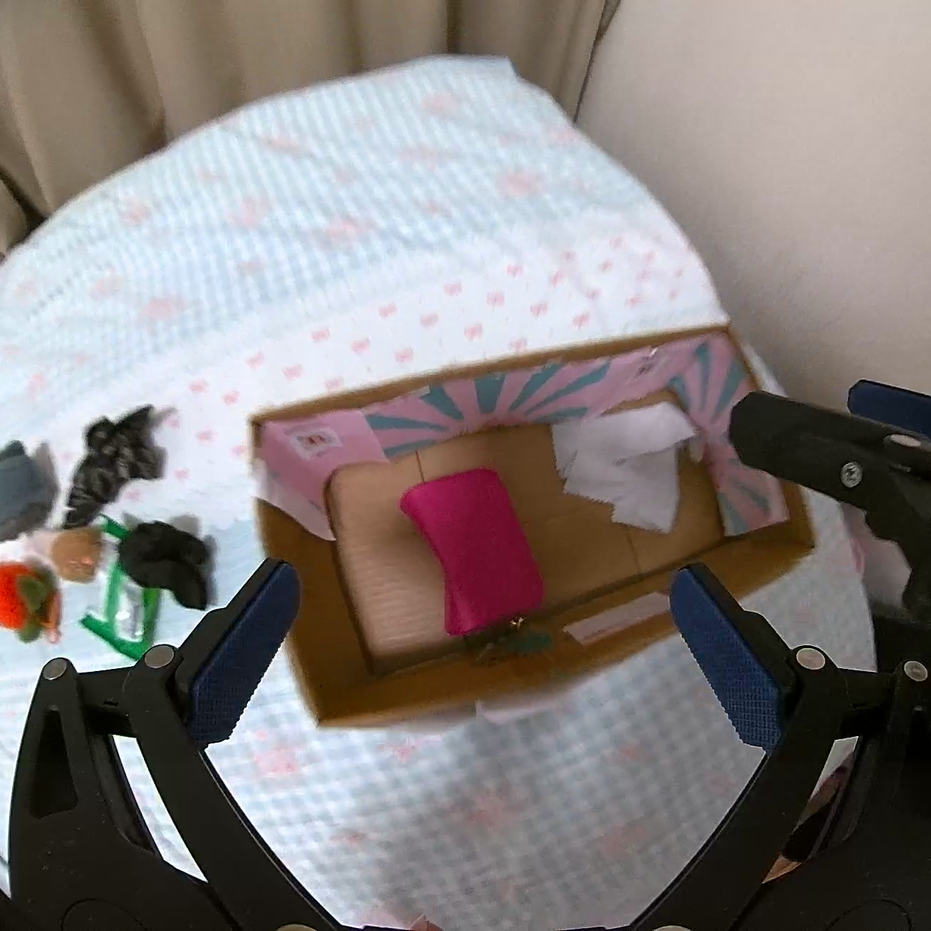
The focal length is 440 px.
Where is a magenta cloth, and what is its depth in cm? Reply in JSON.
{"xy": [464, 512], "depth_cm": 27.4}
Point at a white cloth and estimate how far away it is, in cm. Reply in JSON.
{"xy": [619, 460], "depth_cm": 31.1}
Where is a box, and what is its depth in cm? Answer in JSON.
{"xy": [372, 654], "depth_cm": 27.0}
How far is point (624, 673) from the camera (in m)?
0.274
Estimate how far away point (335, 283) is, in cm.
36.1
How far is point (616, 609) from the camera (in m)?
0.258
